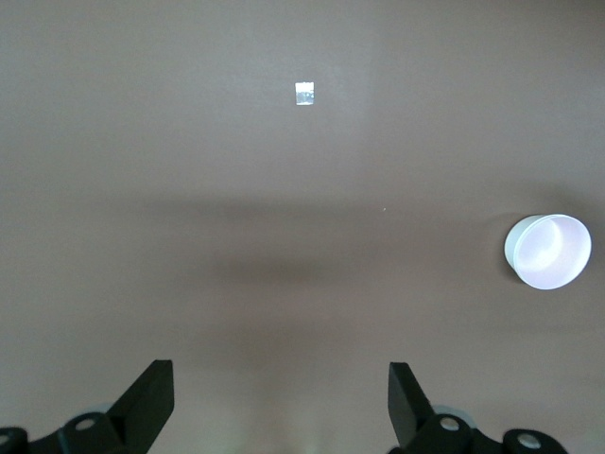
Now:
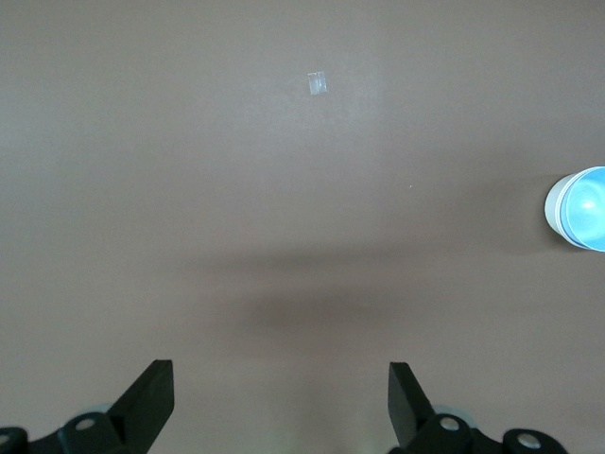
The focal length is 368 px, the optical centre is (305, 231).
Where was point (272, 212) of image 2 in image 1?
[244, 219]
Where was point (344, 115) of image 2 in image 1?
[328, 130]
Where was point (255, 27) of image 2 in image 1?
[245, 24]
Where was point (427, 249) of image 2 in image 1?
[392, 269]
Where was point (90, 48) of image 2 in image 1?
[52, 16]
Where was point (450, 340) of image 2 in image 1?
[402, 354]
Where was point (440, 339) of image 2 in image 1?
[392, 352]
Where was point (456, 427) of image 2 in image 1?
on the gripper
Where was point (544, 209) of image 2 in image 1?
[504, 241]
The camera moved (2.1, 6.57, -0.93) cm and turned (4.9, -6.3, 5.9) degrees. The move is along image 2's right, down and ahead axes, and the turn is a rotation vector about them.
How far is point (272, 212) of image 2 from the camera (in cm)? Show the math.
In image 1: (244, 219)
Lens distortion: small
Corrected for the turn = (244, 219) rotated by (-4.9, 6.3, -5.9) degrees = (286, 255)
Disparity in y = 255 − 212 = 43 px
Pixels from centre = 255 − 231 = 24 px
Depth = (focal length × move down − pixels from centre × move ahead) ÷ disparity = (368 × 6.57 − 24 × (-0.93)) ÷ 43 = (2417.76 − (-22.32)) ÷ 43 = 2440.08 ÷ 43 = 56.7 cm
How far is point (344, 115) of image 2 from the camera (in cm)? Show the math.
In image 1: (328, 130)
Lens distortion: small
Corrected for the turn = (328, 130) rotated by (-4.9, 6.3, -5.9) degrees = (359, 158)
Disparity in y = 158 − 115 = 43 px
Pixels from centre = 158 − 231 = -73 px
Depth = (focal length × move down − pixels from centre × move ahead) ÷ disparity = (368 × 6.57 − (-73) × (-0.93)) ÷ 43 = (2417.76 − 67.89) ÷ 43 = 2349.87 ÷ 43 = 54.6 cm
